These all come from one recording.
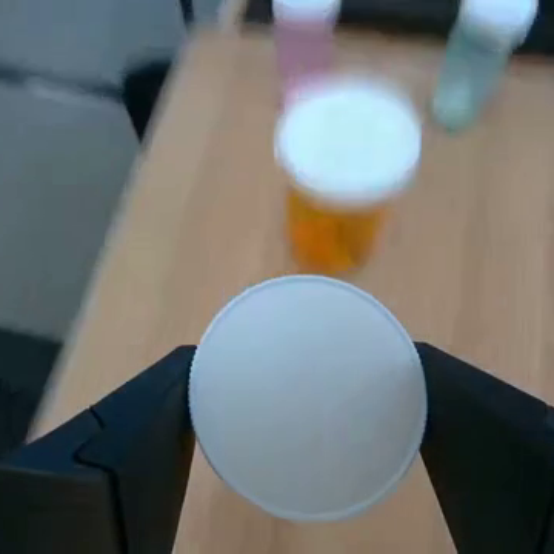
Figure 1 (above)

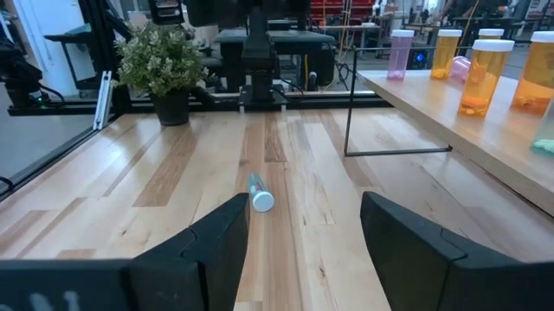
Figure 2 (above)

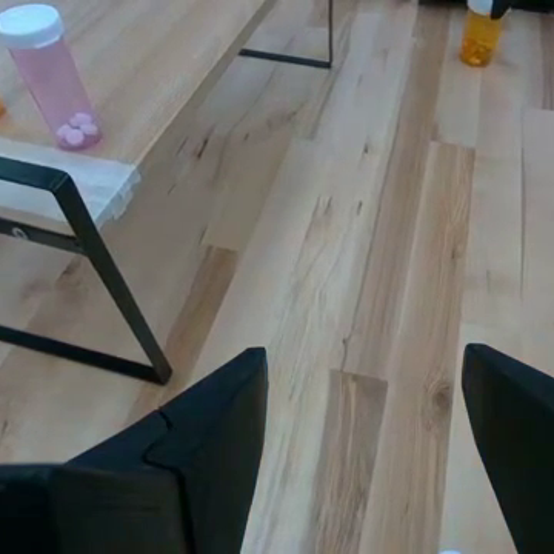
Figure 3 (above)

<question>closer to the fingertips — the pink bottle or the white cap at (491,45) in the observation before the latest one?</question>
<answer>white cap</answer>
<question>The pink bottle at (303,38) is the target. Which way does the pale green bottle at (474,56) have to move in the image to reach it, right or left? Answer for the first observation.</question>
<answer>left</answer>
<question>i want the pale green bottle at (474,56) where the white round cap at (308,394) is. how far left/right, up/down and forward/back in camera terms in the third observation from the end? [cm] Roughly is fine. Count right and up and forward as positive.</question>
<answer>-8, -11, -11</answer>
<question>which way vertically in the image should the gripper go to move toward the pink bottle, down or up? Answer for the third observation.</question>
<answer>up</answer>
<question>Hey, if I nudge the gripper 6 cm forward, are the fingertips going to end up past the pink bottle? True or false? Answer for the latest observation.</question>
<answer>False.</answer>
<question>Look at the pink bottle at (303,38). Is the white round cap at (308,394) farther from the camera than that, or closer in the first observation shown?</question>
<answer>closer</answer>
